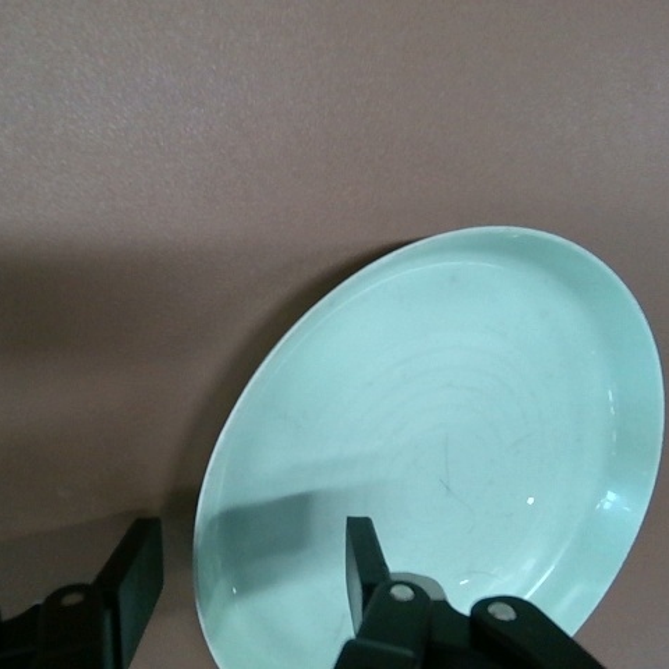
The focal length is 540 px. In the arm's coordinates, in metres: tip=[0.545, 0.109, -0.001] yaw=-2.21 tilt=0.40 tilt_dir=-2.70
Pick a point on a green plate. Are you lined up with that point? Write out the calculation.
Green plate: pixel (449, 446)
Going straight down, the gripper lands at: (249, 538)
Error right in the image ≈ 0.074 m
Error up in the image ≈ 0.015 m
Image right, in the arm's axes = (cos(yaw), sin(yaw)) = (cos(-2.21), sin(-2.21)) = (-0.597, -0.803)
Image up, in the arm's axes = (-sin(yaw), cos(yaw)) = (0.803, -0.597)
Move = error right · image right + error up · image up = 0.074 · (-0.597, -0.803) + 0.015 · (0.803, -0.597) = (-0.032, -0.068) m
New position = tip + move = (0.545, 0.109) + (-0.032, -0.068) = (0.513, 0.041) m
Distance to move = √((-0.032)² + (-0.068)²) = 0.075 m
Lined up (within 0.02 m)? 0.075 ≥ 0.02, so no
